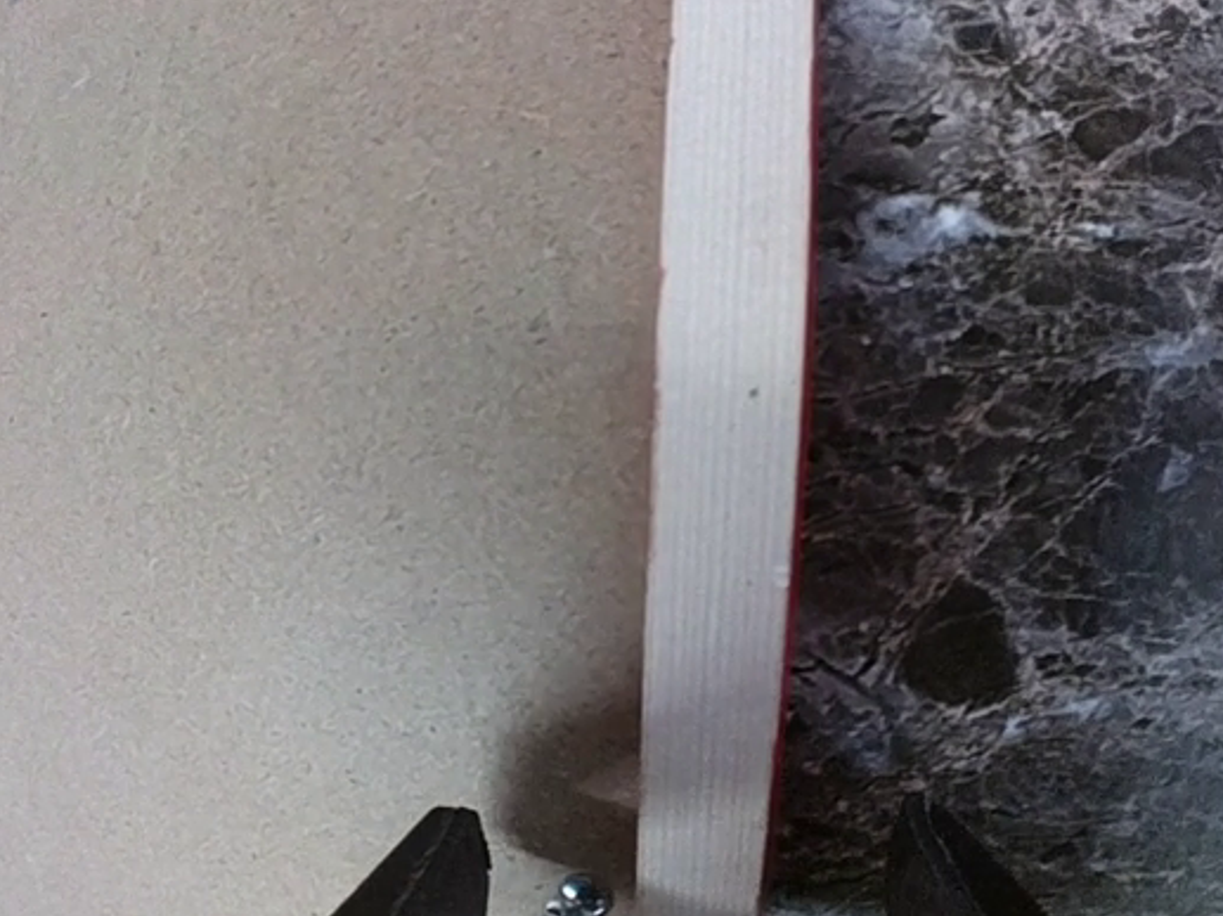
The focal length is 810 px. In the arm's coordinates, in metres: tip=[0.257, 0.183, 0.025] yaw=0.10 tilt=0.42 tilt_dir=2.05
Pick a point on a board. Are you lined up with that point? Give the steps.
Board: at (739, 176)
Going straight down, the gripper lands at: (693, 827)
Error right in the picture ≈ 0.006 m
Error up in the picture ≈ 0.082 m
Picture right, in the arm's axes = (cos(yaw), sin(yaw)) = (cos(0.10), sin(0.10)) = (0.995, 0.100)
Picture up, in the arm's axes = (-sin(yaw), cos(yaw)) = (-0.100, 0.995)
Move = error right · picture right + error up · picture up = 0.006 · (0.995, 0.100) + 0.082 · (-0.100, 0.995) = (-0.002, 0.082) m
Goal = tip + move = (0.257, 0.183) + (-0.002, 0.082) = (0.255, 0.265) m
Length of the move = √((-0.002)² + 0.082²) = 0.082 m
Lined up (within 0.02 m)? 0.082 ≥ 0.02, so no
